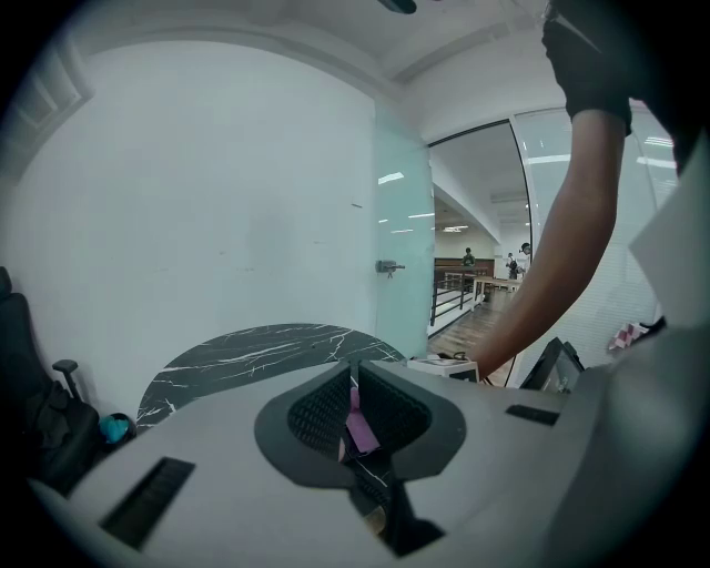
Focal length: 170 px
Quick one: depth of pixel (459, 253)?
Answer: 429.4 cm
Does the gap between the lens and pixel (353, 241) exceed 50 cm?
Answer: Yep
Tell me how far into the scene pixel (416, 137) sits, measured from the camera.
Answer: 130.5 cm
